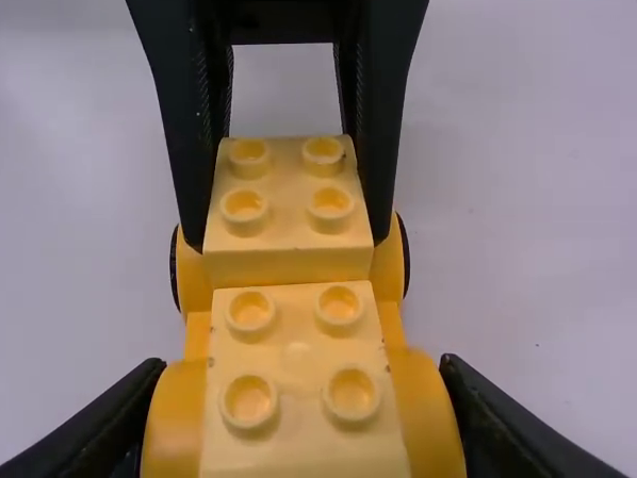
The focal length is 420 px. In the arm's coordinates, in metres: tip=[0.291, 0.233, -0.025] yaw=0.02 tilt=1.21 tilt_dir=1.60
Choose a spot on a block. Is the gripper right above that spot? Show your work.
Block: pixel (288, 223)
Where the gripper would land: (300, 380)
Error right in the image ≈ -0.002 m
Error up in the image ≈ 0.019 m
Image right, in the arm's axes = (cos(yaw), sin(yaw)) = (cos(0.02), sin(0.02)) = (1.000, 0.020)
Image up, in the arm's axes = (-sin(yaw), cos(yaw)) = (-0.020, 1.000)
Move = error right · image right + error up · image up = -0.002 · (1.000, 0.020) + 0.019 · (-0.020, 1.000) = (-0.002, 0.019) m
Target = tip + move = (0.291, 0.233) + (-0.002, 0.019) = (0.289, 0.252) m
Length of the move = √((-0.002)² + 0.019²) = 0.019 m
Lined up (within 0.02 m)? 0.019 < 0.02, so yes
